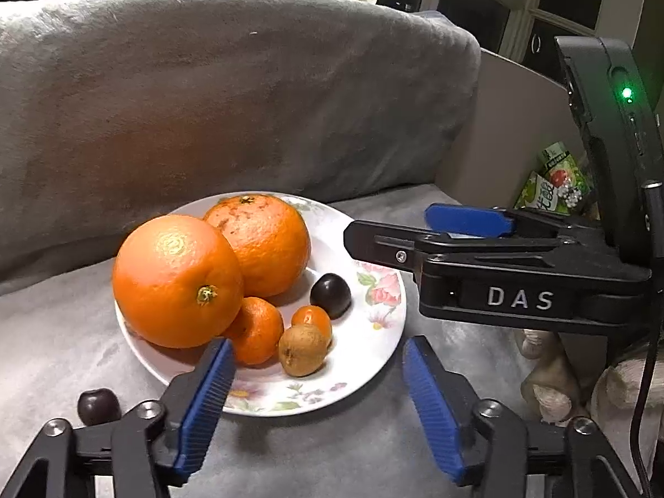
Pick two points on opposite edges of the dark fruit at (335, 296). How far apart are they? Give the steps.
True size ≈ 2.6 cm
Endpoints: (316, 282), (348, 307)
Apparent size = √((348 - 316)² + (307 - 282)²) = 41 px
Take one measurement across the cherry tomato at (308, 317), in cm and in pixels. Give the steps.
True size ≈ 2.2 cm
Endpoints: (295, 312), (331, 326)
Apparent size = √((331 - 295)² + (326 - 312)²) = 39 px
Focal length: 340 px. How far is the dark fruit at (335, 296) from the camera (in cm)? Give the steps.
Distance from the camera = focal length · true size / apparent size = 340 · 2.6 / 41 = 21.6 cm
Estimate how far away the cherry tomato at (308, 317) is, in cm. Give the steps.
Distance from the camera = focal length · true size / apparent size = 340 · 2.2 / 39 = 19.2 cm
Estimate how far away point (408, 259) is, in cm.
13.7
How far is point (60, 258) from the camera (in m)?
0.20
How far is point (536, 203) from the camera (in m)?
0.59
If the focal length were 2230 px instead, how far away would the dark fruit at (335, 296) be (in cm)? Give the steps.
Distance from the camera = focal length · true size / apparent size = 2230 · 2.6 / 41 = 141.4 cm
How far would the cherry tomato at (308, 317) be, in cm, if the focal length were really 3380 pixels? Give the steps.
Distance from the camera = focal length · true size / apparent size = 3380 · 2.2 / 39 = 190.7 cm
